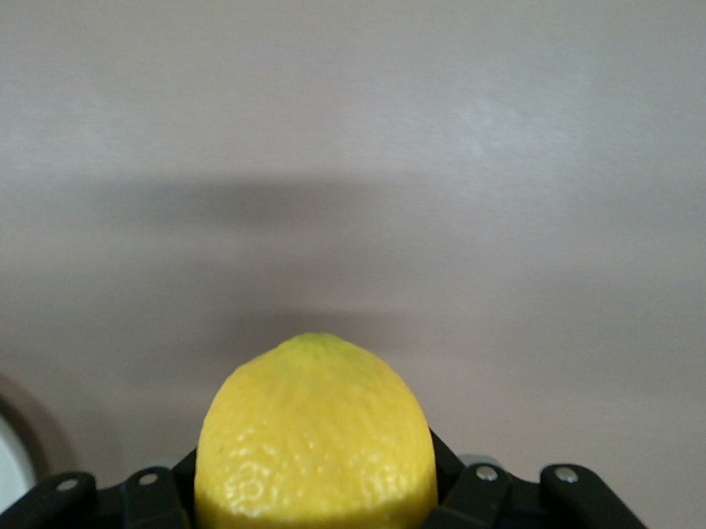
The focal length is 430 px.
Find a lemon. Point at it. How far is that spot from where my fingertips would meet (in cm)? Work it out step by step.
Where the fingertips would meet: at (327, 421), depth ≈ 16.4 cm
Lemon: at (314, 440), depth ≈ 10.0 cm
Ahead = object depth − fingertip depth = 10.0 − 16.4 = -6.4 cm
Right of the fingertips ≈ 0.1 cm
Down from the fingertips ≈ -1.9 cm
Distance = √(ahead² + right² + down²) = √((-6.4)² + 0.1² + (-1.9)²) = 6.7 cm
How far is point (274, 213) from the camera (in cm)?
27.4
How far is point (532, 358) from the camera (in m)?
0.29
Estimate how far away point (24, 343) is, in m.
0.30
